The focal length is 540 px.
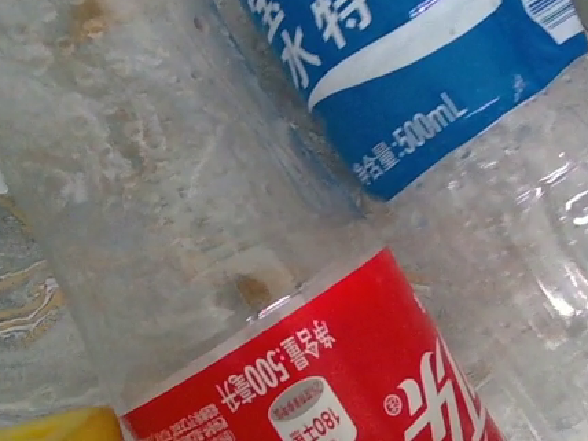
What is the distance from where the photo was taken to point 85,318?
13.8 centimetres

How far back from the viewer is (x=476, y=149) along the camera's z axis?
167 mm

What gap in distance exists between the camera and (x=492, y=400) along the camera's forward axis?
152 millimetres

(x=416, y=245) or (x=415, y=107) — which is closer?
(x=415, y=107)

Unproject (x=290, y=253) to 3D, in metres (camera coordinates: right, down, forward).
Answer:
(-0.001, 0.009, 0.150)

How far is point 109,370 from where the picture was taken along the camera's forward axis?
0.448 ft

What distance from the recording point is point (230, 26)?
161 mm

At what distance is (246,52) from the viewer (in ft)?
0.525

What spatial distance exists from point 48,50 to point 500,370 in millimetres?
154

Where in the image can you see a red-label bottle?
[323, 440]

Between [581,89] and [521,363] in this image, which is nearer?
[521,363]

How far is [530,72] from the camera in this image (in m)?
0.107

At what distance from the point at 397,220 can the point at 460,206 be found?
0.071ft

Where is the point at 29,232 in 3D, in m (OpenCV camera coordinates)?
(-0.064, 0.003, 0.140)

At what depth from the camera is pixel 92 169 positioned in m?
0.146

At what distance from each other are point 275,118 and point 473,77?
0.214 feet

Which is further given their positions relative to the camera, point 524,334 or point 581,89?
point 581,89

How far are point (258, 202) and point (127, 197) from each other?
34 mm
